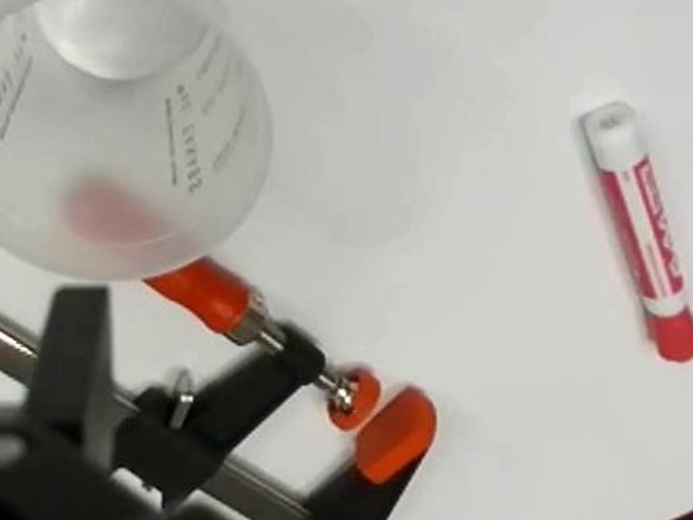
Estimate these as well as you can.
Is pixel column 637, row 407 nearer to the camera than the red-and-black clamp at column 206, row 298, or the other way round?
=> The red-and-black clamp at column 206, row 298 is nearer.
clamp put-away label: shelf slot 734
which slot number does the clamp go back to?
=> The clamp goes back to shelf slot 734.
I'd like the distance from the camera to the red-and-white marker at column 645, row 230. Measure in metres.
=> The camera is 0.482 m from the red-and-white marker at column 645, row 230.
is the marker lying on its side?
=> Yes, it's on its side.
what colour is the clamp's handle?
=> The clamp's handle is red-orange.
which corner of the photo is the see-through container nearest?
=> It's nearest the top left corner.
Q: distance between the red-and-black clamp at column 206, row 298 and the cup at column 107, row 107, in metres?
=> Around 0.086 m, point to point.
